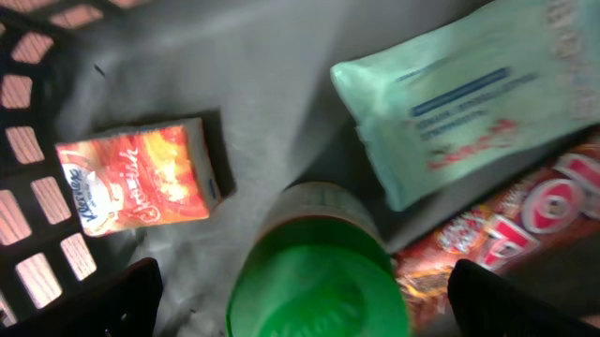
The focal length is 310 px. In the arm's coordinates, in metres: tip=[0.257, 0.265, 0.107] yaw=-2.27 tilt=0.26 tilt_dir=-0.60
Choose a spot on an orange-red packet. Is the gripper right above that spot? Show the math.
Orange-red packet: at (138, 173)
Spot straight below the gripper: (299, 276)
Gap right in the image ≈ -0.086 m
Gap up in the image ≈ 0.018 m
Image right, in the arm's axes = (cos(yaw), sin(yaw)) = (cos(-2.27), sin(-2.27)) = (-0.644, -0.765)
Image up, in the arm's axes = (-sin(yaw), cos(yaw)) = (0.765, -0.644)
Move = gap right × image right + gap up × image up = -0.086 × (-0.644, -0.765) + 0.018 × (0.765, -0.644) = (0.069, 0.054) m
New position = tip + move = (0.257, 0.265) + (0.069, 0.054) = (0.326, 0.319) m
Distance to move = √(0.069² + 0.054²) = 0.088 m
Lined up (within 0.02 m)? 0.088 ≥ 0.02, so no
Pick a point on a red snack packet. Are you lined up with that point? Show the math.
Red snack packet: at (540, 214)
Spot straight below the gripper: (299, 276)
Gap right in the image ≈ 0.127 m
Gap up in the image ≈ -0.002 m
Image right, in the arm's axes = (cos(yaw), sin(yaw)) = (cos(-2.27), sin(-2.27)) = (-0.644, -0.765)
Image up, in the arm's axes = (-sin(yaw), cos(yaw)) = (0.765, -0.644)
Move = gap right × image right + gap up × image up = 0.127 × (-0.644, -0.765) + (-0.002) × (0.765, -0.644) = (-0.083, -0.096) m
New position = tip + move = (0.257, 0.265) + (-0.083, -0.096) = (0.174, 0.169) m
Distance to move = √((-0.083)² + (-0.096)²) = 0.127 m
Lined up (within 0.02 m)? 0.127 ≥ 0.02, so no
